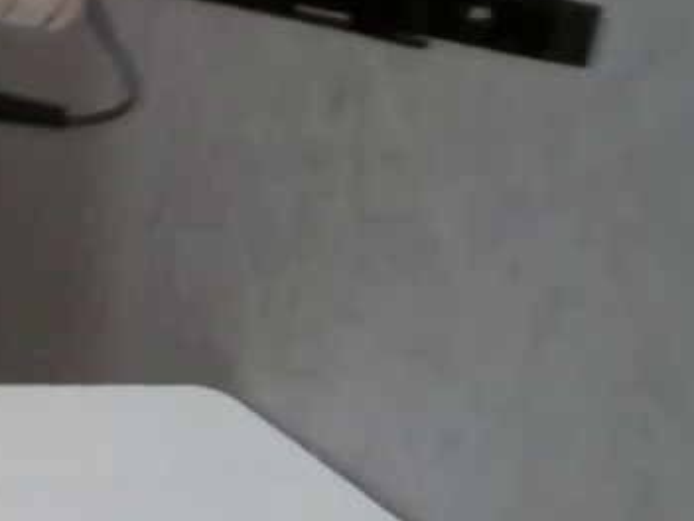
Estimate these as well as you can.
| the spot at pixel (278, 302) observed depth | 0.947 m |
| the spot at pixel (215, 38) distance from viewpoint | 1.023 m |
| depth to the spot at pixel (401, 421) | 0.841 m |
| the spot at pixel (624, 405) depth value | 0.702 m |
| the spot at pixel (627, 370) z-depth | 0.702 m |
